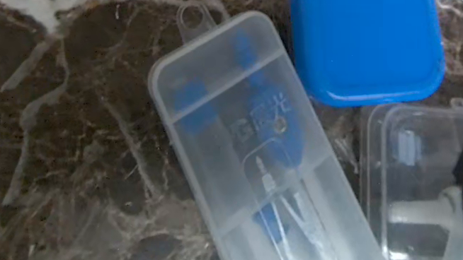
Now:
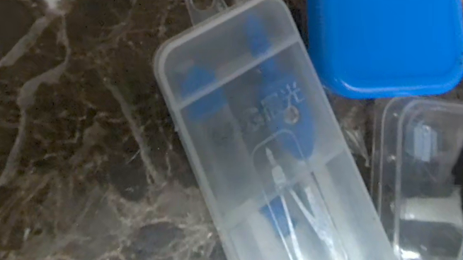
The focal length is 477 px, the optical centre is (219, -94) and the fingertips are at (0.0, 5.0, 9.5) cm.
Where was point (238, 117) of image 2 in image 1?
[228, 128]
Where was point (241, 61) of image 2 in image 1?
[231, 75]
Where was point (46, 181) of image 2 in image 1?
[49, 198]
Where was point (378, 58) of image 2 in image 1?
[359, 66]
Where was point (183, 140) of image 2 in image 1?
[178, 154]
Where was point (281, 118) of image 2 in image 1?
[269, 128]
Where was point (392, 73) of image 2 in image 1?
[373, 80]
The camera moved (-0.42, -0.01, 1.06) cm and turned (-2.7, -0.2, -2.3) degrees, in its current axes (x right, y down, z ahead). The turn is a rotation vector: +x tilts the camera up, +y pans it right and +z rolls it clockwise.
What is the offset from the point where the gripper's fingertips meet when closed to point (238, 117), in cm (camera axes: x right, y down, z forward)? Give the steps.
Same point in image 1: (228, 128)
Lens distortion: small, but non-square pixels can throw off triangulation
Depth by eye ≈ 13.1 cm
Right of the camera ≈ 0.5 cm
Down from the camera ≈ 5.4 cm
Offset = (right, down, depth) - fingertips = (0.5, 5.4, 13.1) - (0.0, 5.0, 9.5) = (0.5, 0.4, 3.6) cm
If I closed now, would that point be between the fingertips? no
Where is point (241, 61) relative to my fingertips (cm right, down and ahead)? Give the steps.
Same point in image 1: (231, 75)
Lens distortion: small
Without the rotation = (231, 75) rotated by (2.7, 0.2, 2.3) degrees = (226, 50)
Parallax in x = 226 - 241 = -15 px
Pixels from centre = 226 - 219 = 7 px
Depth = (focal length * move right - pixels from centre * move ahead) / parallax = (477 * (-0.42) - 7 * 1.06) / (-15) = (-200.34 - 7.42) / (-15) = -207.76 / (-15) = 13.9 cm
Right of the camera ≈ 0.7 cm
Down from the camera ≈ 4.2 cm
Offset = (right, down, depth) - fingertips = (0.7, 4.2, 13.9) - (0.0, 5.0, 9.5) = (0.7, -0.8, 4.4) cm
If I closed now, would that point be between the fingertips? no
